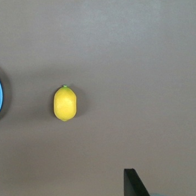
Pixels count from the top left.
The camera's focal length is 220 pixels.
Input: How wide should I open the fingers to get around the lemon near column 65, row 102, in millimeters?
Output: That'd be about 59mm.
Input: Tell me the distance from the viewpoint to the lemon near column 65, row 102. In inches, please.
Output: It's about 20.8in away.
